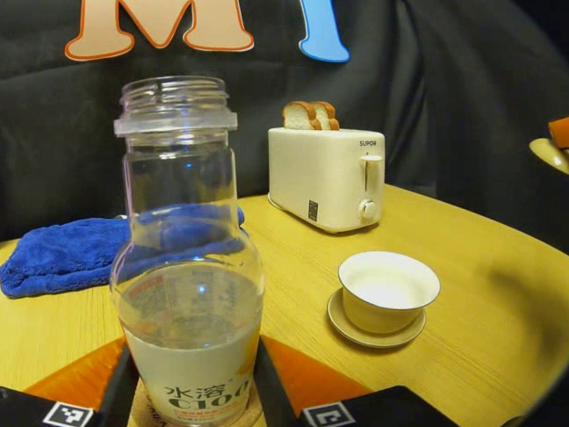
By how much does the camera's distance to the point at (330,356) exceed its distance to the point at (206,119)?
(A) 5.4 cm
(B) 2.7 cm
(C) 10.8 cm
Answer:
C
Is the point at (313,237) nearer to the point the photo was taken from than the point at (141,248)?
(A) Yes
(B) No
Answer:
B
Tell me which of the point at (141,351) and the point at (337,101) sits nearer to the lens.
(A) the point at (337,101)
(B) the point at (141,351)
Answer:
B
How much distance separates the camera from the point at (80,74)?
(A) 8.4 cm
(B) 15.7 cm
(C) 29.5 cm
(D) 4.5 cm
Answer:
C
I'm wondering how far the point at (206,119) is from the point at (141,351).
(A) 14.9 cm
(B) 9.7 cm
(C) 6.3 cm
Answer:
B
Say how far the point at (80,74) is from the point at (337,101).
(A) 108.1 cm
(B) 52.8 cm
Answer:
B
